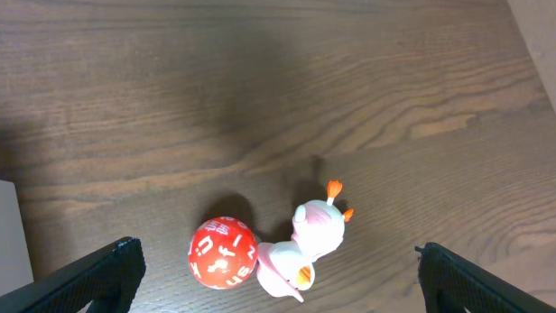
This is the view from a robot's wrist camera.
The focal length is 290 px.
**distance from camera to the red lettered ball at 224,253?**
Its depth is about 0.246m.

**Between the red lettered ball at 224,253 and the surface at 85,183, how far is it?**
That's roughly 0.165m.

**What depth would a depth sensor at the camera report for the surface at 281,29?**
The camera is 0.381m from the surface at 281,29.

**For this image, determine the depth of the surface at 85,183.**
Close to 0.292m.

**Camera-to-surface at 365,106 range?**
Around 0.385m.

